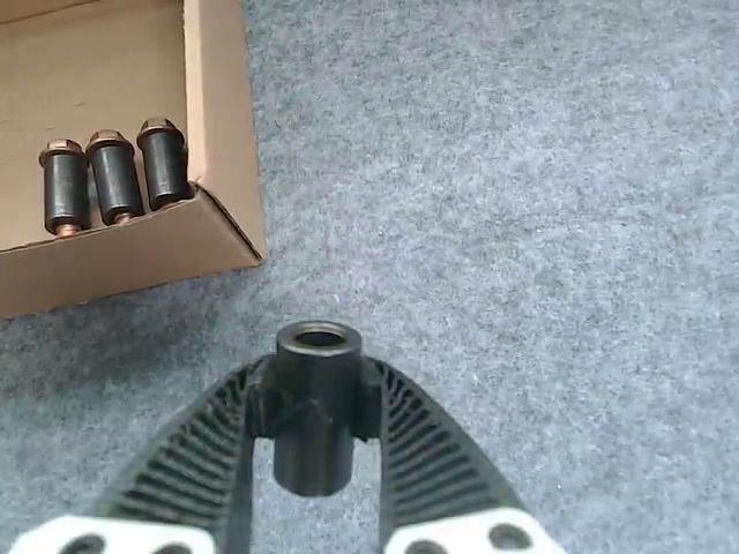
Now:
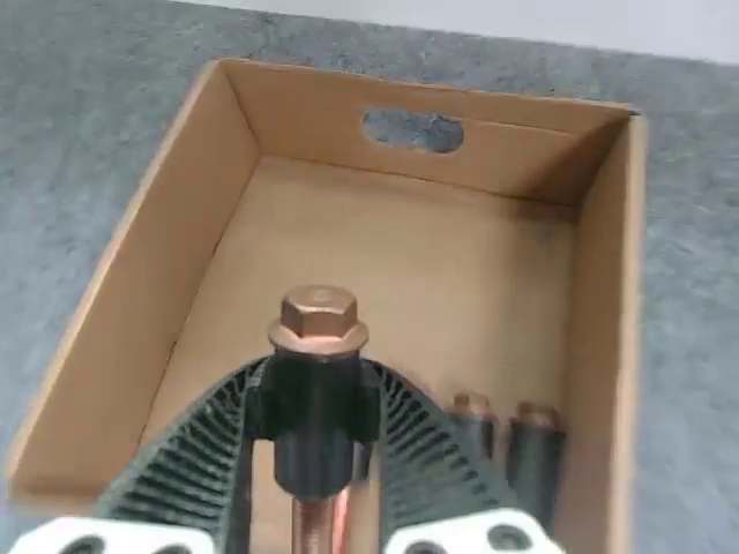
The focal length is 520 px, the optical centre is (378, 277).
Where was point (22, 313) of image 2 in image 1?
out of view
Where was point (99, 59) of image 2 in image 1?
out of view
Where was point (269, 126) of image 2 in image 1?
out of view
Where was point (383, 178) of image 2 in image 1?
[72, 22]
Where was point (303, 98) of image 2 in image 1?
out of view
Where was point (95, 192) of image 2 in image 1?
out of view
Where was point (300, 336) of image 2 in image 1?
moved
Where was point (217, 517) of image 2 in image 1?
on the gripper
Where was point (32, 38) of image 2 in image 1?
out of view
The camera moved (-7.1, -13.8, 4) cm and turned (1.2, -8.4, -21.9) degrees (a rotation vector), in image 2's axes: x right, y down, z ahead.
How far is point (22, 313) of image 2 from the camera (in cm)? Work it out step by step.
Match in image 1: out of view, so can't triangulate
Depth by eye ~ 27.8 cm
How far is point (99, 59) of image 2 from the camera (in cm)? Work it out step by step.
Match in image 1: out of view, so can't triangulate
Depth by eye ~ 36.6 cm
